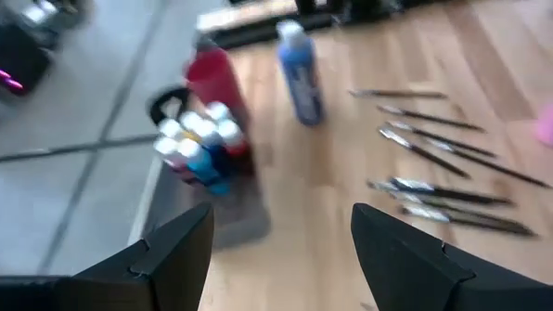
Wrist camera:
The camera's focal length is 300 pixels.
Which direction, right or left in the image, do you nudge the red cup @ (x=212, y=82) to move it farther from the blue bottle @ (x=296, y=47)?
left
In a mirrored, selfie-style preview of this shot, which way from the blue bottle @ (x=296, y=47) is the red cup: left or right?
right
